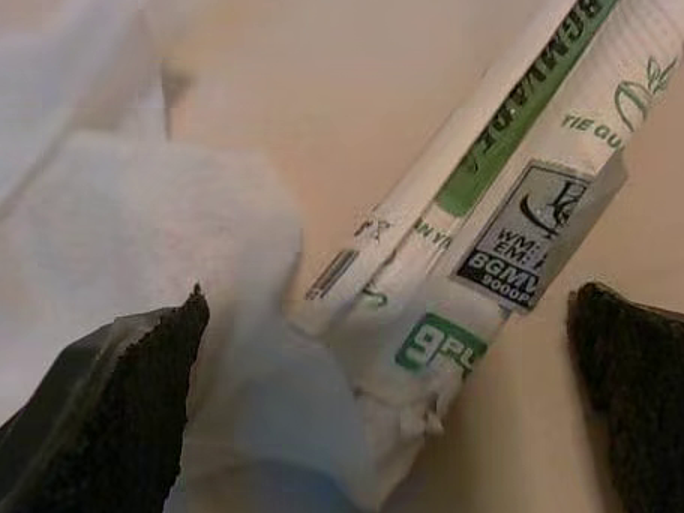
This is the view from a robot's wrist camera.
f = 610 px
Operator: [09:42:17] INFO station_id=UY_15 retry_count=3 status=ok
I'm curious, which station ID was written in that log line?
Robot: The station ID in the log line was UY_15.
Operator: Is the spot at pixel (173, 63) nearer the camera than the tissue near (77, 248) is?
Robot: No
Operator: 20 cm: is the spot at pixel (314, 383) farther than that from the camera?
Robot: No
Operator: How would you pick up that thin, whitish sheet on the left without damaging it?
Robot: Pinch a loose fold gently and lift it slowly so it doesn't tear.
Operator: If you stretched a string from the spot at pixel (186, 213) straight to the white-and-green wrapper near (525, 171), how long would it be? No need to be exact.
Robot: The white-and-green wrapper near (525, 171) lies at a distance from the spot at pixel (186, 213) of about 6 cm.
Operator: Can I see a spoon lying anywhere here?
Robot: No, there's no spoon.
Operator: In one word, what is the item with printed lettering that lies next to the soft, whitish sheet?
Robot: Wrapper
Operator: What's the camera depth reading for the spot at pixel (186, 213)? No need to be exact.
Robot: The z-distance from the camera to the spot at pixel (186, 213) is 11 cm.
